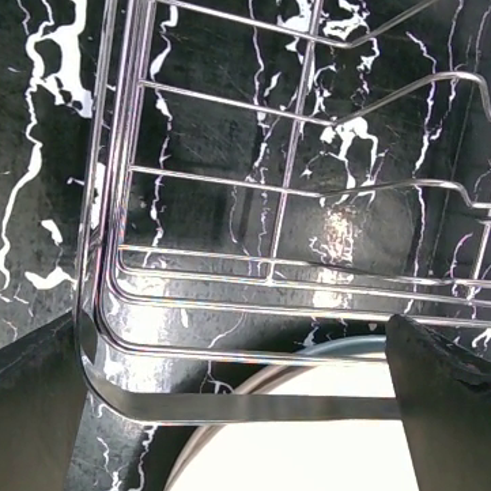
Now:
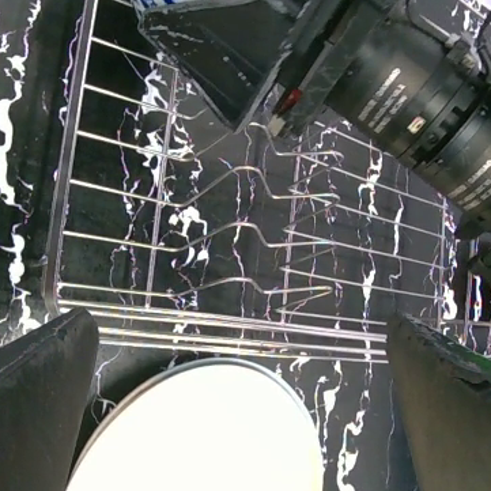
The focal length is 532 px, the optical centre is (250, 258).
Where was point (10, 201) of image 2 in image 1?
[86, 113]
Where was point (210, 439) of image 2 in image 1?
[352, 441]
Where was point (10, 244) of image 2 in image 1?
[88, 176]
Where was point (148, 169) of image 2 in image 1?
[295, 55]
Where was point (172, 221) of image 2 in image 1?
[325, 137]
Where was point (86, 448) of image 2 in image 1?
[190, 446]
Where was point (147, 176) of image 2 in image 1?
[292, 66]
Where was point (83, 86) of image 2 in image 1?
out of view
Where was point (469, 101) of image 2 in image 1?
moved
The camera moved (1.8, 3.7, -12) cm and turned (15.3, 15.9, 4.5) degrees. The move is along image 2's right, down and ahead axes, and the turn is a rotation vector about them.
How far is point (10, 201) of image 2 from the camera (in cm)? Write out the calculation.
Same point in image 1: (86, 113)
Lens distortion: small
With the camera's turn undone = (86, 113) rotated by (-15.3, -15.9, -4.5) degrees = (-94, 270)
Disparity in x = -94 - 10 = -104 px
Pixels from centre = -94 - 250 = -344 px
Depth = (focal length · move right - pixels from centre · move ahead) / disparity = (532 · 1.8 - (-344) · (-12)) / (-104) = (957.6 - 4128) / (-104) = -3170.4 / (-104) = 30.5 cm
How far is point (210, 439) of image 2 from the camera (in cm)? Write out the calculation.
Same point in image 1: (352, 441)
Lens distortion: small
With the camera's turn undone = (352, 441) rotated by (-15.3, -15.9, -4.5) degrees = (228, 611)
Disparity in y = 611 - 439 = 172 px
Pixels from centre = 611 - 258 = 353 px
Depth = (focal length · move down - pixels from centre · move ahead) / disparity = (532 · 3.7 - 353 · (-12)) / 172 = (1968.4 - (-4236)) / 172 = 6204.4 / 172 = 36.1 cm
